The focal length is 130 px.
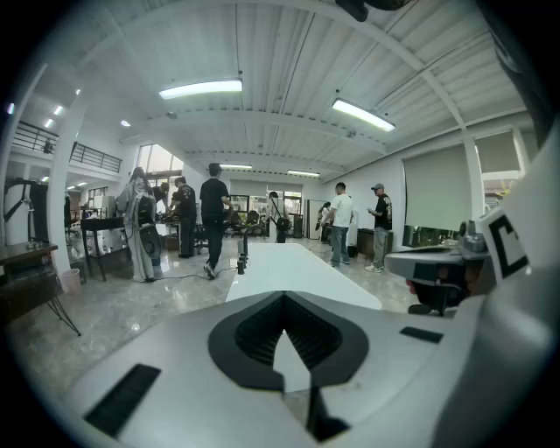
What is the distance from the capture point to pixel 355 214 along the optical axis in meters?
4.047

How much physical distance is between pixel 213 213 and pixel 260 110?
2047 millimetres

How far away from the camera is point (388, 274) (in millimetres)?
2063

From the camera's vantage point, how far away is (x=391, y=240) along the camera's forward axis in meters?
2.723

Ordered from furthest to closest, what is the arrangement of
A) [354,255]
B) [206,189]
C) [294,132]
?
1. [354,255]
2. [294,132]
3. [206,189]

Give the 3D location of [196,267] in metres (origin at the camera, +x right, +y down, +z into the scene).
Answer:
(-1.545, 0.766, 2.102)

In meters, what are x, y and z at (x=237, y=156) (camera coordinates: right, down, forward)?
(-1.388, -2.193, 3.787)

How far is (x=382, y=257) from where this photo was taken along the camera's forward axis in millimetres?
2172

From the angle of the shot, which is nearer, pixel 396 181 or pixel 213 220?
pixel 213 220

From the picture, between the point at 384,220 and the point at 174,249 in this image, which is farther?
the point at 174,249

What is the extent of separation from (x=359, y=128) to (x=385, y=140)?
83.4cm

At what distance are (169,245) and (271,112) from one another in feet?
12.532

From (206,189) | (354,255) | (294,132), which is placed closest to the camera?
(206,189)

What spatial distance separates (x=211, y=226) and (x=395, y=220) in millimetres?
4085

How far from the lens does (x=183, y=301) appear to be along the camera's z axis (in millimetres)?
1169

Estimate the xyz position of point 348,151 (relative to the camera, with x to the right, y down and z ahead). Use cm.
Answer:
(188.6, -206.8, 319.3)

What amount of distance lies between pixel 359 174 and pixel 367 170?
1.090 ft

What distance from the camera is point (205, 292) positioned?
4.675ft

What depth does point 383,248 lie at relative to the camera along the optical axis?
2.159 metres

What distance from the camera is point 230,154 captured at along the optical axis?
374.8 centimetres

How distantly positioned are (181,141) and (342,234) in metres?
4.665

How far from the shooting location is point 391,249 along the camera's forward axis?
9.128ft

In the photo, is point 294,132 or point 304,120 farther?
point 294,132
